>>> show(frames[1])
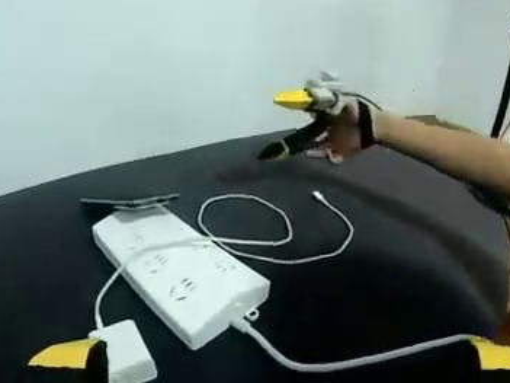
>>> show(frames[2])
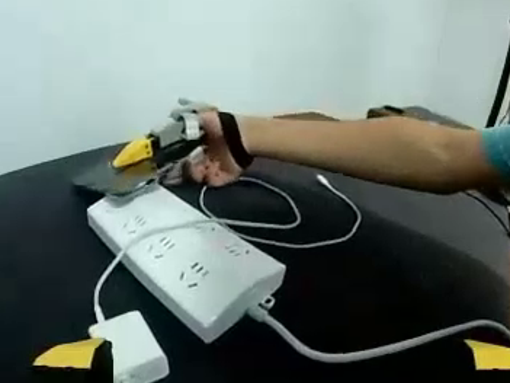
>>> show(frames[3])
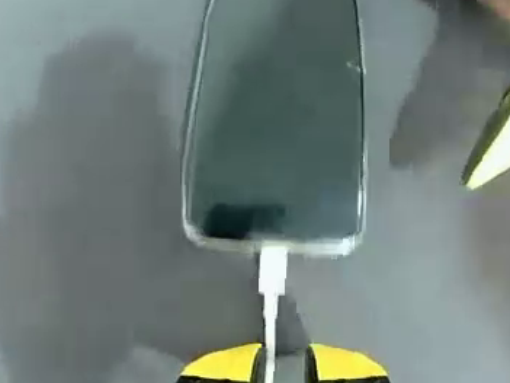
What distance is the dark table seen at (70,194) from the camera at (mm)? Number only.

125

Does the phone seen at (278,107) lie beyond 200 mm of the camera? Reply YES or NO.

NO

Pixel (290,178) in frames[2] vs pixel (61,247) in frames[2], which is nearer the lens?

pixel (61,247) in frames[2]

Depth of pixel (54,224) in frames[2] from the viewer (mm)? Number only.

306

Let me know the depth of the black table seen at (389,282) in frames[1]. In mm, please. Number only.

344

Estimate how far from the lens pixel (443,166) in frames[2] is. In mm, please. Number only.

312

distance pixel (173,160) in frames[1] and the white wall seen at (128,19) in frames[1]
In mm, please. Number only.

298

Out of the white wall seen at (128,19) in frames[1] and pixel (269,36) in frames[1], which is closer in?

white wall seen at (128,19) in frames[1]

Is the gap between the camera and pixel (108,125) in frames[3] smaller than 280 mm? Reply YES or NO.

YES

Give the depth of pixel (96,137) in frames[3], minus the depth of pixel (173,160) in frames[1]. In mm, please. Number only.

-483

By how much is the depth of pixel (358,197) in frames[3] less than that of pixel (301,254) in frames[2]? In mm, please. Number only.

206

